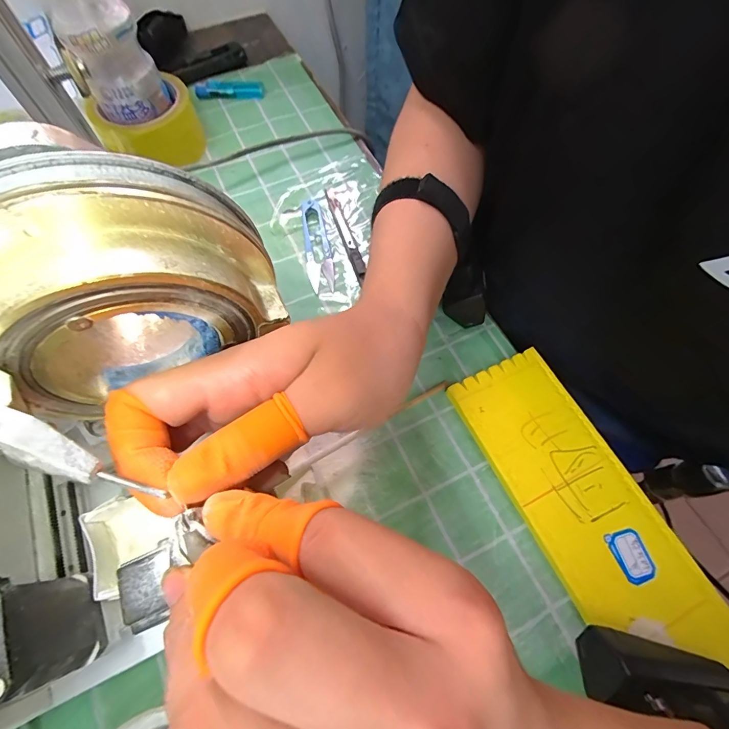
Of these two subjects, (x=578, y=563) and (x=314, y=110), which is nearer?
(x=578, y=563)

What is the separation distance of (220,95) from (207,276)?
444 mm

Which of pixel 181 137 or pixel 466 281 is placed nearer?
pixel 466 281

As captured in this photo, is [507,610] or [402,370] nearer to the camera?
[402,370]

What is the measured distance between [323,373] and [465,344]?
20.3cm

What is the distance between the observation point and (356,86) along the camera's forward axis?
66.2 cm

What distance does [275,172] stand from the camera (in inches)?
15.98

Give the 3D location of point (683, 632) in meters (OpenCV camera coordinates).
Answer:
(0.190, 0.160, 0.228)

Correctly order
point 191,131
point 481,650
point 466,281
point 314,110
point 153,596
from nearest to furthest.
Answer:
1. point 481,650
2. point 153,596
3. point 466,281
4. point 191,131
5. point 314,110

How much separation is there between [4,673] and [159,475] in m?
0.10

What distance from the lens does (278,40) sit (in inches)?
19.80

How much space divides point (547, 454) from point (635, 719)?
0.14m

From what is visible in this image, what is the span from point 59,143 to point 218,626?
14.4 cm

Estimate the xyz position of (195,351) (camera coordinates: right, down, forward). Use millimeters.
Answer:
(-77, -6, 173)

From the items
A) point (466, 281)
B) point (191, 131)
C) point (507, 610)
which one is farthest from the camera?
point (191, 131)

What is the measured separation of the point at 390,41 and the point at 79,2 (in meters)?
0.41

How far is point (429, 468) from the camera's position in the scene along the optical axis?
27.9 cm

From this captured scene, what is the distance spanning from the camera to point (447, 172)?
0.926ft

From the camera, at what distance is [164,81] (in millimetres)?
379

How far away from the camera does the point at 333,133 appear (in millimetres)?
419

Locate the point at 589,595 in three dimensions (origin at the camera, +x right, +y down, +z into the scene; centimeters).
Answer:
(14.0, 14.4, 23.8)

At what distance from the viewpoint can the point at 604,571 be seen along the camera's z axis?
243 mm

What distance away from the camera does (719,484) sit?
325 millimetres
